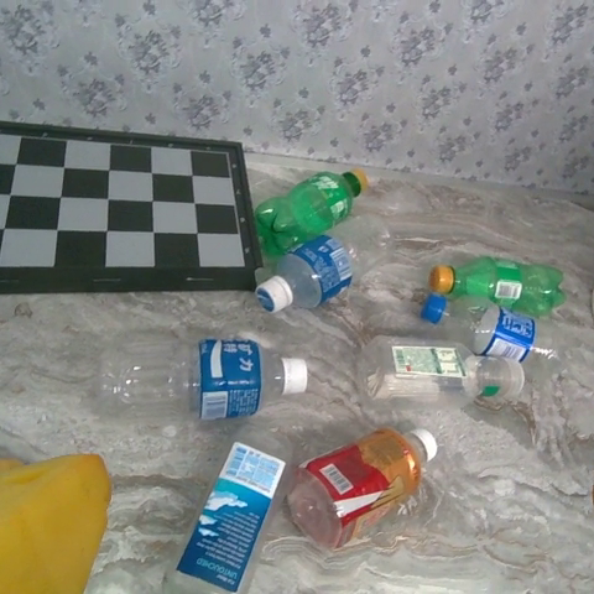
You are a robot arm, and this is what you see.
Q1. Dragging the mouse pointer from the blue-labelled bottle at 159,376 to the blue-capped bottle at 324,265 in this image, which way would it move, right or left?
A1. right

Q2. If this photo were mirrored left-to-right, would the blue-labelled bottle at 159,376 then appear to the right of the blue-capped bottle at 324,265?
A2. yes

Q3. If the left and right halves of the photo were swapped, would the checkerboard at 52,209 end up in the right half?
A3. yes

